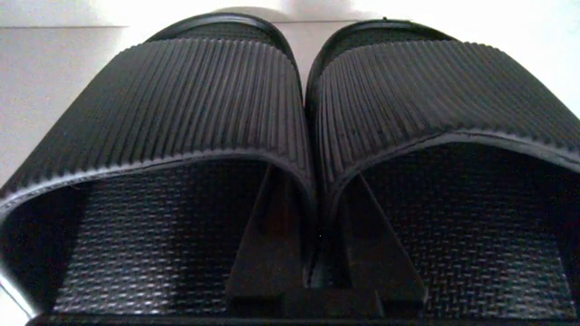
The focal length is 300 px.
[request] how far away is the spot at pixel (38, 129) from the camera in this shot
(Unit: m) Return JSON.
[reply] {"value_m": 0.194}
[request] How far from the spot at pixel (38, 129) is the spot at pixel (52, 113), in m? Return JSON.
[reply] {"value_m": 0.013}
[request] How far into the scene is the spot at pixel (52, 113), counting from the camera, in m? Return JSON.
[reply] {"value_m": 0.197}
